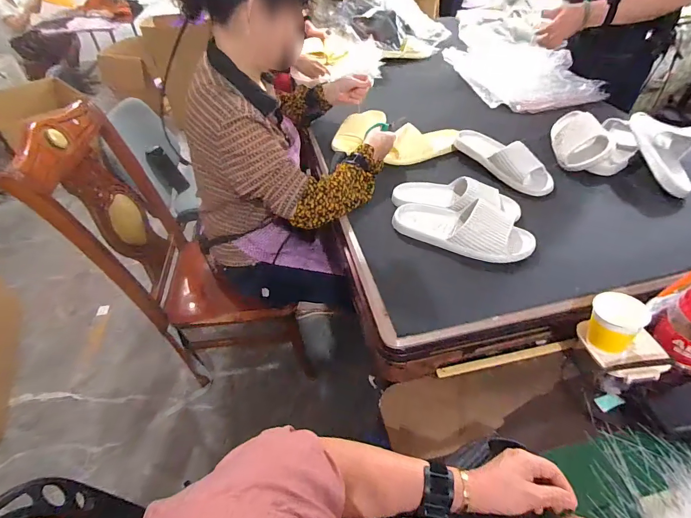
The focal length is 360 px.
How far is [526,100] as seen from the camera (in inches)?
45.69

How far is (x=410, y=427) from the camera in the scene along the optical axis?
1.931ft

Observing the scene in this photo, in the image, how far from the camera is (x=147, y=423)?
1258 mm

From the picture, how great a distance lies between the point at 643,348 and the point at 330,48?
1.438 metres

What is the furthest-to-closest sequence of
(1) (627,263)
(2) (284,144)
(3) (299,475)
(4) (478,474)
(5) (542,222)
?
1. (2) (284,144)
2. (5) (542,222)
3. (1) (627,263)
4. (4) (478,474)
5. (3) (299,475)

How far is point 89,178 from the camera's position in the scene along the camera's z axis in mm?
911

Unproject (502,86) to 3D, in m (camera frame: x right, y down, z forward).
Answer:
(0.540, -0.592, 1.248)

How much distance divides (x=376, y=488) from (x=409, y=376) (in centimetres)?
23.7

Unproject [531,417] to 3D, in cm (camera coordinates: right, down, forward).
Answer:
(30.6, 26.2, 59.9)

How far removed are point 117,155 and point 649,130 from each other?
4.737 ft

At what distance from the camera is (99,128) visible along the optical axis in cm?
101.8

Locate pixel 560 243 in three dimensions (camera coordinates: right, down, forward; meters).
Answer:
(0.432, -0.031, 0.728)

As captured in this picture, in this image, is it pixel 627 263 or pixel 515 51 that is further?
pixel 515 51

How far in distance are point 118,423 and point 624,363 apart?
1.447m

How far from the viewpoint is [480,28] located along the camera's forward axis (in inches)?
55.72

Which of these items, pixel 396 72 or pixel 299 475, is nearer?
pixel 299 475

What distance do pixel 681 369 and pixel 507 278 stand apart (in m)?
0.300

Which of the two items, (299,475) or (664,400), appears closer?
(299,475)

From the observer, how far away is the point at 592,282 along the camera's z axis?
65.4cm

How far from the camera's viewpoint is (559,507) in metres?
0.433

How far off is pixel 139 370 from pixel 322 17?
1.692 metres

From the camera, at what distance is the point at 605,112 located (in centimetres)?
109.3

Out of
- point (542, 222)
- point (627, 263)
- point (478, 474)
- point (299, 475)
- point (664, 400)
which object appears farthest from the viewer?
point (542, 222)
